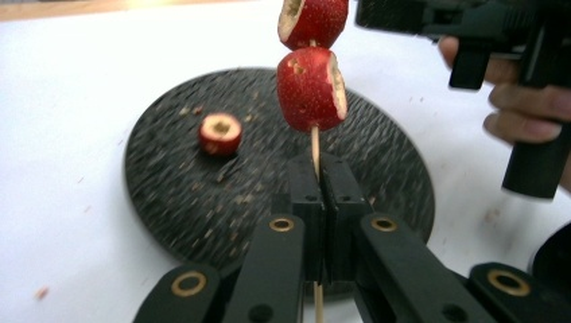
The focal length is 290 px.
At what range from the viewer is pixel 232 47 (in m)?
0.33

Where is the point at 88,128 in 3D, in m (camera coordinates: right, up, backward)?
(-0.144, 0.024, -0.212)

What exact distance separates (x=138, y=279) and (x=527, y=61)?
22.0cm

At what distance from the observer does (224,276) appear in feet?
0.21

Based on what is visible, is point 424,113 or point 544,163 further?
point 424,113

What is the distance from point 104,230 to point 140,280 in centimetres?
3.8

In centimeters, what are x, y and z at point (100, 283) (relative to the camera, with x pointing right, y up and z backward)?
(-9.3, -6.1, -14.5)

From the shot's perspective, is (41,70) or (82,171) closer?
(82,171)

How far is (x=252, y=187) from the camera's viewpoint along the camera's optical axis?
19.2 cm

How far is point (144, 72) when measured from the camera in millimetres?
272

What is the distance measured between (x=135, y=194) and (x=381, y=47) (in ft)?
1.26

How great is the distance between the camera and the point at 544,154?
5.96 inches

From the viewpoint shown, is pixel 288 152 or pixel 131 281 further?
pixel 288 152

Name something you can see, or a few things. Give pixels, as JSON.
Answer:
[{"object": "thin wooden skewer", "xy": [315, 147]}]

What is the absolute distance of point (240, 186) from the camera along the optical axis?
7.50 inches

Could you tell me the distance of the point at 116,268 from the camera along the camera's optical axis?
0.15 meters

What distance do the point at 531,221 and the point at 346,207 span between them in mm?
241

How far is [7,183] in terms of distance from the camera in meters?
0.17
